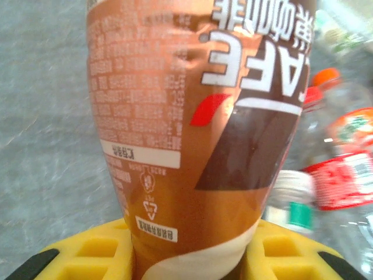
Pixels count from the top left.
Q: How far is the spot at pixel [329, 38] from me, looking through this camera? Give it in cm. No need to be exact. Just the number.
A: 32
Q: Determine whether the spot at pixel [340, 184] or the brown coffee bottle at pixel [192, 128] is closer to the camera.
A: brown coffee bottle at pixel [192, 128]
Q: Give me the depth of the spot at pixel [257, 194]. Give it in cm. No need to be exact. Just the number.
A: 6
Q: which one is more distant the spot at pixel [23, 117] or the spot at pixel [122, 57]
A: spot at pixel [23, 117]
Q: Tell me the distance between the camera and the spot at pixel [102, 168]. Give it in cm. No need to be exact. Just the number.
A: 20
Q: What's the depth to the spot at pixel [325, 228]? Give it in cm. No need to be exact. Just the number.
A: 24
